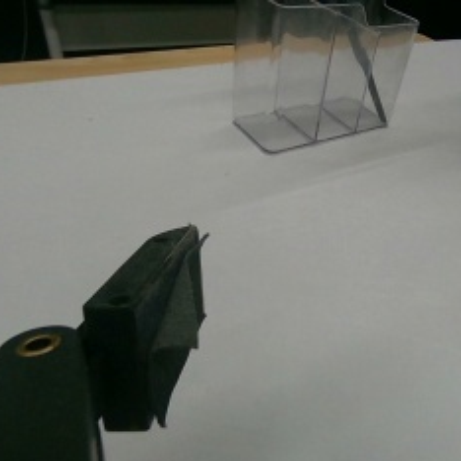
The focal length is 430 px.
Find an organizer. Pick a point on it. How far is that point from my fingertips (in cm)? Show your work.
Where the fingertips would meet: pixel (332, 265), depth ≈ 11.4 cm
Organizer: pixel (322, 52), depth ≈ 28.4 cm
Forward = object depth − fingertip depth = 28.4 − 11.4 = 17.0 cm
Right of the fingertips ≈ 0.8 cm
Down from the fingertips ≈ -13.0 cm
Total distance = √(forward² + right² + down²) = √(17.0² + 0.8² + (-13.0)²) = 21.4 cm
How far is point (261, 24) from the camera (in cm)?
27.3
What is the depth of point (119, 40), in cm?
154.6
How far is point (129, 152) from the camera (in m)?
0.298
